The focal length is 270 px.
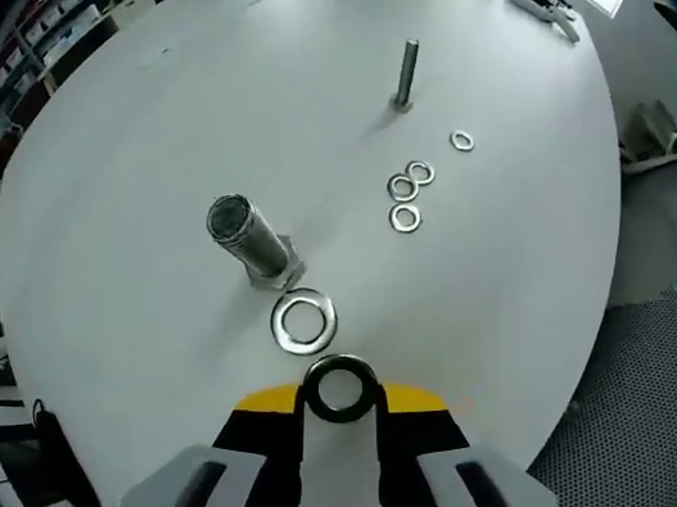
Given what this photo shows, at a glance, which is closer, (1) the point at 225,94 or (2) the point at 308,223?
(2) the point at 308,223

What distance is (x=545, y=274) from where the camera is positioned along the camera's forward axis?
0.15m

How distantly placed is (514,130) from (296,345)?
0.788 ft

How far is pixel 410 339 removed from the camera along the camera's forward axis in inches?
5.46

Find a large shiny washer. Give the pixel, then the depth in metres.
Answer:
(303, 318), 0.144 metres

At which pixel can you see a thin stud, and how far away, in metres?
(405, 75), 0.155 metres

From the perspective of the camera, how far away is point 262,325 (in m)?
0.14

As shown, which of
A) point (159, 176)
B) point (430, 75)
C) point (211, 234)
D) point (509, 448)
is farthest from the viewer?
point (430, 75)

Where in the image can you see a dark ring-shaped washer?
(341,388)

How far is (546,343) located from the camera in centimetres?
13.2

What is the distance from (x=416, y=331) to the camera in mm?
140

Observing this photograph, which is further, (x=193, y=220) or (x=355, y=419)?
(x=193, y=220)

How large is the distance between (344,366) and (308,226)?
3.22 inches

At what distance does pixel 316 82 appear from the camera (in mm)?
199

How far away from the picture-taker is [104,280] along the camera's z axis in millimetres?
154

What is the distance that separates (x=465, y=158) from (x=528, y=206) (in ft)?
0.19

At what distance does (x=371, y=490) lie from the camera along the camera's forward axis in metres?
0.11

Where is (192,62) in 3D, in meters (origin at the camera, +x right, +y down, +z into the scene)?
(-0.174, -0.234, 0.231)

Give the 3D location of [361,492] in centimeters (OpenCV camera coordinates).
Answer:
(1.4, 13.7, 11.2)

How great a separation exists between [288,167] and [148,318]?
0.458 ft

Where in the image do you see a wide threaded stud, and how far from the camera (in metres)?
(247, 238), 0.093 metres

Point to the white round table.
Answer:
[165, 120]
